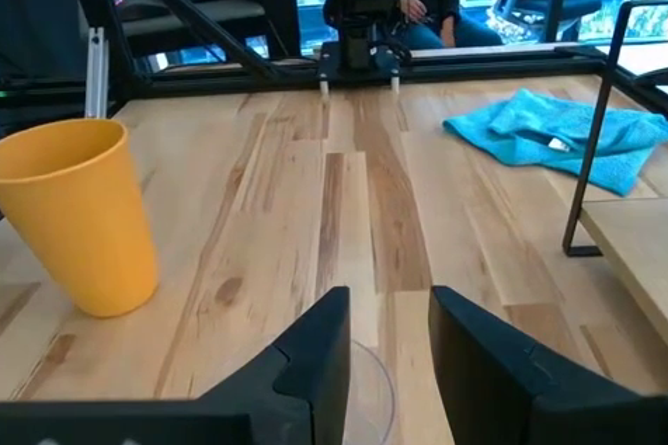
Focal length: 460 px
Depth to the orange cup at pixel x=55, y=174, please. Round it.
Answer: 24 cm
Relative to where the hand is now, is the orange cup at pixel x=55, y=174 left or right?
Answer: left
